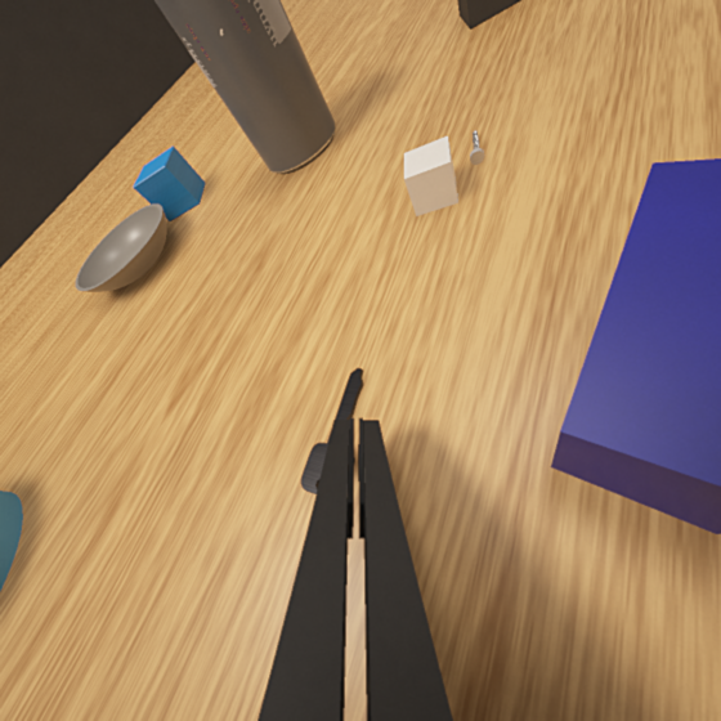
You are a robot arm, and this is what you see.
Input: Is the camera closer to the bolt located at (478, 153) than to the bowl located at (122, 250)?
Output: yes
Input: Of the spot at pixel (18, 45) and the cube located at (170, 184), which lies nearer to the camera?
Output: the cube located at (170, 184)
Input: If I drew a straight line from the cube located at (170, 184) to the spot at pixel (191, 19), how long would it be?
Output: about 0.139 metres
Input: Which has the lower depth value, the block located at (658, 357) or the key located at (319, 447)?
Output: the block
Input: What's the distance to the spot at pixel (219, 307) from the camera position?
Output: about 0.208 metres
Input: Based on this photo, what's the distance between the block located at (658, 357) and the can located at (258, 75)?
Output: about 0.258 metres
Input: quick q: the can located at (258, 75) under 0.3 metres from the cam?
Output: yes
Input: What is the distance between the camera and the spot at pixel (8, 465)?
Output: about 0.224 metres
